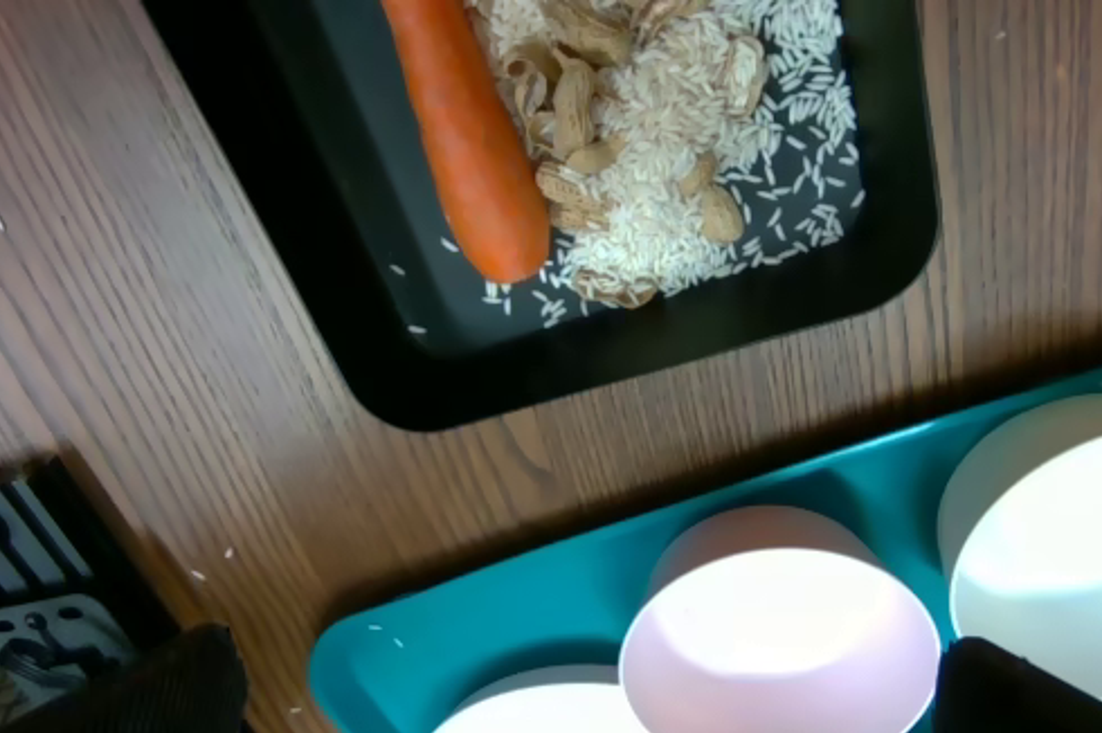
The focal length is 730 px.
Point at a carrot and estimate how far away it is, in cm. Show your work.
Pixel: (495, 212)
Edge pixels: (425, 150), (509, 118)
Span in the image = sqrt((509 - 425)**2 + (150 - 118)**2) = 90 px
True span ~ 2.7 cm
Distance from the camera = focal length * true span / span in the image = 730 * 2.7 / 90 = 21.9 cm
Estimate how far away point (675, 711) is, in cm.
30.4
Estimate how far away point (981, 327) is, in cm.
25.9
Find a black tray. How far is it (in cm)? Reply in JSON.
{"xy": [286, 59], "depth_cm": 22.7}
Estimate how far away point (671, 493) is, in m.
0.299
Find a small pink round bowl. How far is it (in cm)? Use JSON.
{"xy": [781, 644], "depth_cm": 32.3}
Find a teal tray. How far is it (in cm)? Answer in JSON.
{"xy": [536, 610], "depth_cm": 32.9}
